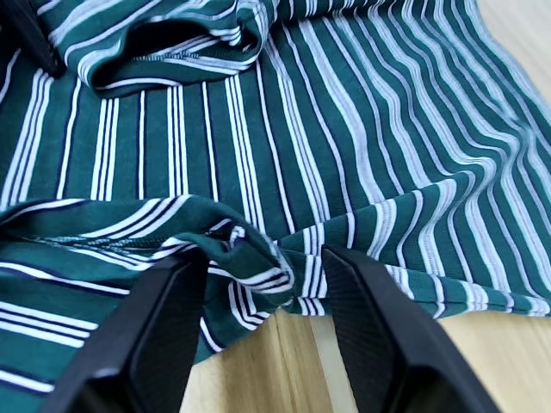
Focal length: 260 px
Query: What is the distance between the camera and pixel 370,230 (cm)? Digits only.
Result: 12.6
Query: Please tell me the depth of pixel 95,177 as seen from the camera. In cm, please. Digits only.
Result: 14.0
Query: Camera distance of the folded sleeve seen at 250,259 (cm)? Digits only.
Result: 9.2
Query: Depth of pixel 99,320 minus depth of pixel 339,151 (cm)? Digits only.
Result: -4.6
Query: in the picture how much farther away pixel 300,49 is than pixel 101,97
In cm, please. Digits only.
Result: 3.3
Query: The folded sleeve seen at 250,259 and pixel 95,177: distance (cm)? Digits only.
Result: 10.6
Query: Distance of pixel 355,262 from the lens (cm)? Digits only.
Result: 7.7
